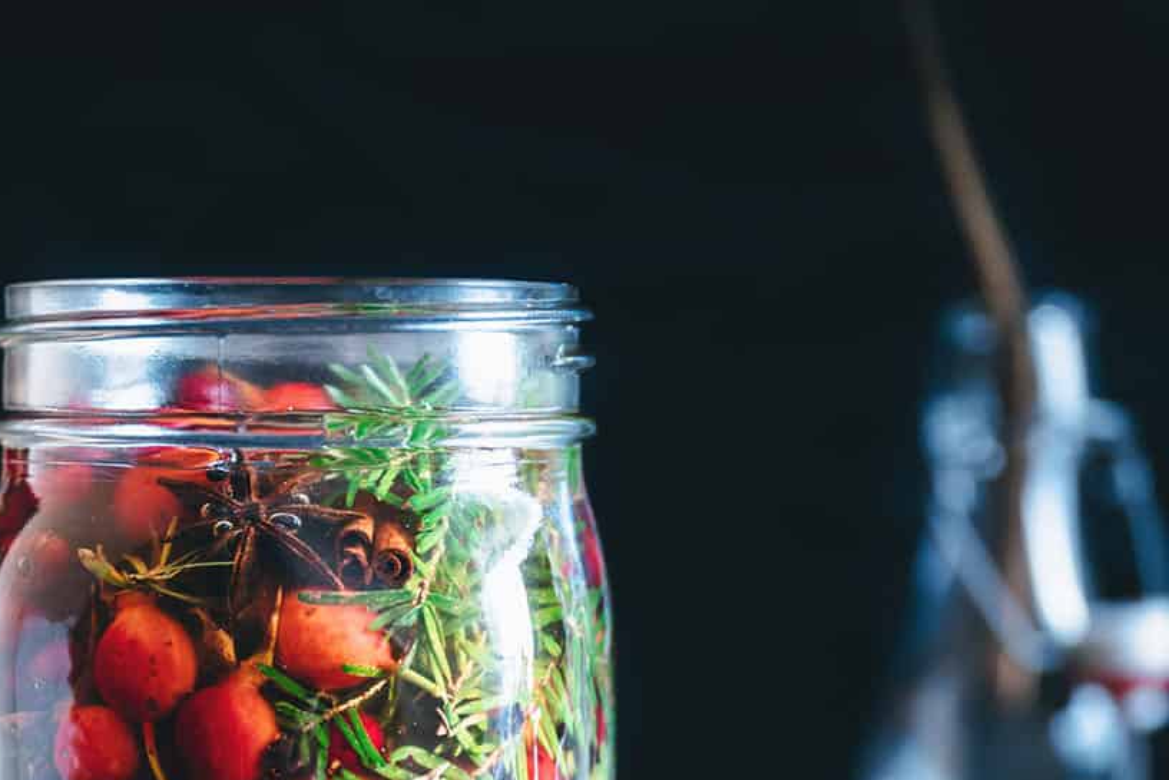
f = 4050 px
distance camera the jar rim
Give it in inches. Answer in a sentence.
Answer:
The jar rim appears at a camera distance of 22.4 inches.
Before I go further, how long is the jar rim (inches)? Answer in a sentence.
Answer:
Physically, the jar rim is about 3.2 inches in length.
